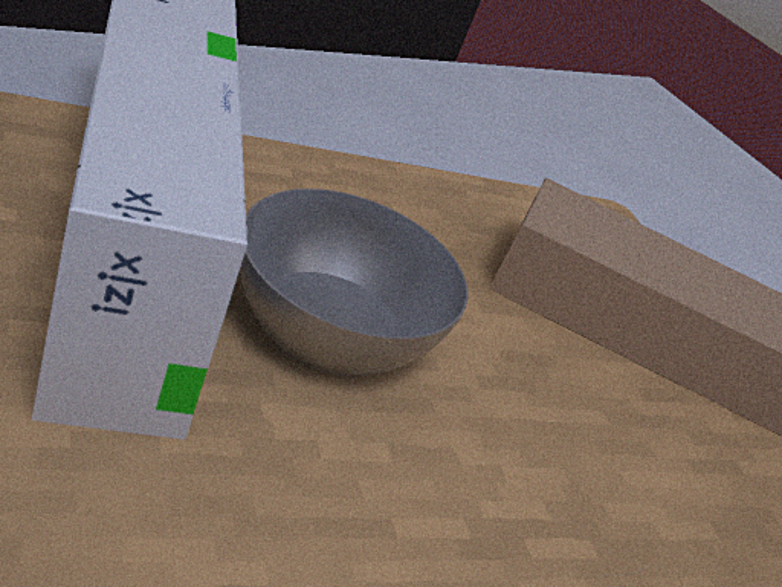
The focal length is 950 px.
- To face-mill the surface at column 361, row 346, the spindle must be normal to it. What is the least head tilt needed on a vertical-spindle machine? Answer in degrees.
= 81
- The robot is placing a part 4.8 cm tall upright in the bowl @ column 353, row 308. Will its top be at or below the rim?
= no
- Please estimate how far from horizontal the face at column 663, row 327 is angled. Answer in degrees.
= 90
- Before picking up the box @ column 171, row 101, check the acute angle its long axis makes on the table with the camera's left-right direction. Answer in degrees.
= 81
